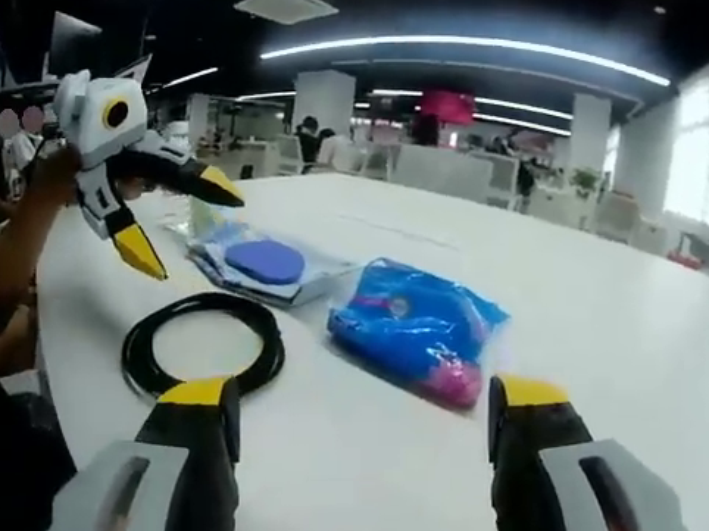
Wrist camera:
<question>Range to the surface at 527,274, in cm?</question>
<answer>The depth is 44.2 centimeters.</answer>
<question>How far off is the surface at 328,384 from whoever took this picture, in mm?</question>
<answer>About 210 millimeters.</answer>
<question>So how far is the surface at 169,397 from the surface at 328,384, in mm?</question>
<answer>138 millimeters</answer>
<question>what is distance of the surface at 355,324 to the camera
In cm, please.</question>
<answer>Maybe 23.8 centimeters.</answer>
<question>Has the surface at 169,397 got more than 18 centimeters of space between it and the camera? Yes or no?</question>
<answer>No</answer>
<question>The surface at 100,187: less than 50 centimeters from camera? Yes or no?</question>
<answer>Yes</answer>
